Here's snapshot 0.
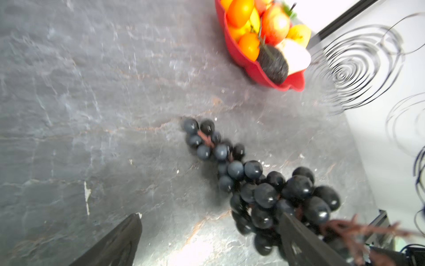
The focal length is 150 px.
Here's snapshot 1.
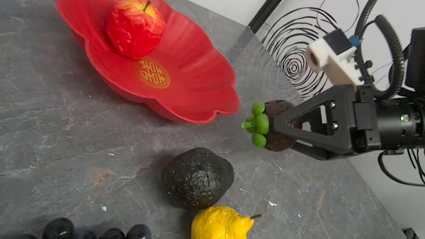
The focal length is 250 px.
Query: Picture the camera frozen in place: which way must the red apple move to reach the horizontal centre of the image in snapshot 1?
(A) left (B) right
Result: B
